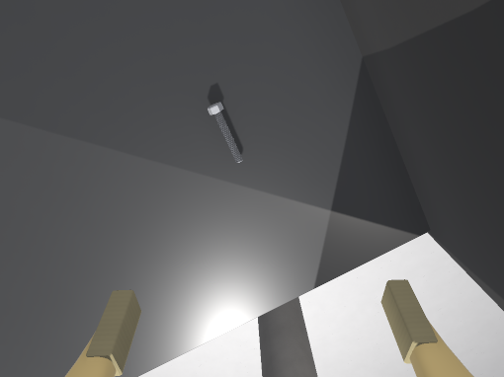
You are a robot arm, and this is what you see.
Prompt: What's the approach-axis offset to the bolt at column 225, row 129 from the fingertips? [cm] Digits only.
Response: 16.4

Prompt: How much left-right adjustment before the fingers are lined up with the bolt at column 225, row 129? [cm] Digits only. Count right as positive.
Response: -2.1

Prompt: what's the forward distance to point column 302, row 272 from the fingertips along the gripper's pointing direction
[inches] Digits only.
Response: 6.0

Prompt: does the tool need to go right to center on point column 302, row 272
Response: Yes.

